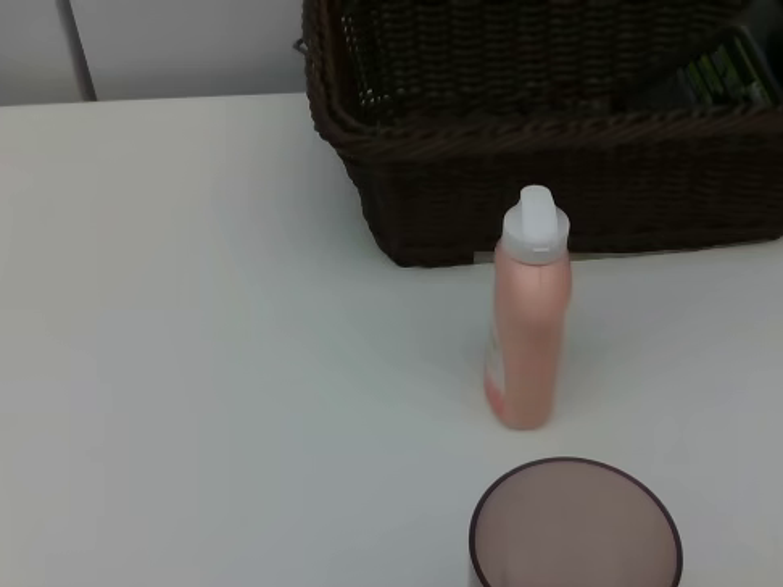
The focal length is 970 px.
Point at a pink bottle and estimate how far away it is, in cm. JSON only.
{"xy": [532, 262], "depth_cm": 40.8}
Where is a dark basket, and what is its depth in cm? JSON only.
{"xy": [450, 104], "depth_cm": 62.5}
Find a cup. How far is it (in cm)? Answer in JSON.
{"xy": [575, 547], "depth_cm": 37.0}
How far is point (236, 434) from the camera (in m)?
0.47
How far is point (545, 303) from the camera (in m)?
0.41
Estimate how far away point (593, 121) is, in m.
0.47
